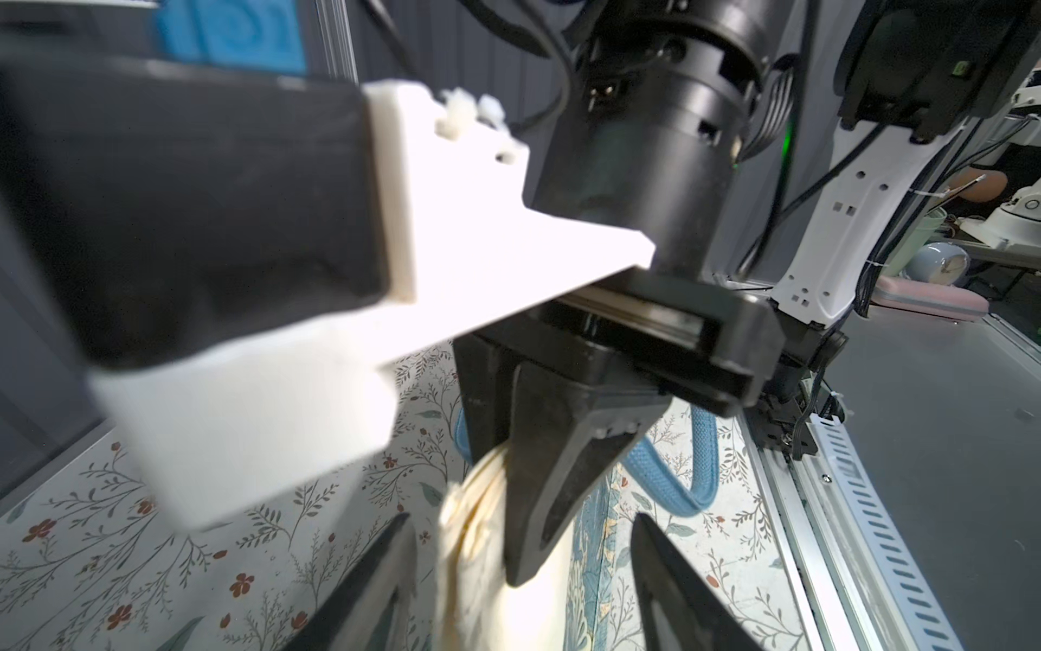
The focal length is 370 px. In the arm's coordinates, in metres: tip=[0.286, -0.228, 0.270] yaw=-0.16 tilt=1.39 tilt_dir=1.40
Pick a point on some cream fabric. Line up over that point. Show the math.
Cream fabric: at (480, 563)
Spot straight below the gripper: (520, 535)
Gap right in the image ≈ -0.010 m
Gap up in the image ≈ -0.005 m
Image right, in the arm's axes = (cos(yaw), sin(yaw)) = (cos(-0.16), sin(-0.16)) = (0.987, -0.159)
Image up, in the arm's axes = (-sin(yaw), cos(yaw)) = (0.159, 0.987)
Move = gap right × image right + gap up × image up = -0.010 × (0.987, -0.159) + (-0.005) × (0.159, 0.987) = (-0.011, -0.003) m
Goal = tip + move = (0.286, -0.228) + (-0.011, -0.003) = (0.275, -0.231) m
Distance to move = √((-0.011)² + (-0.003)²) = 0.011 m
Lined up before moving (within 0.02 m)? 0.011 < 0.02, so yes
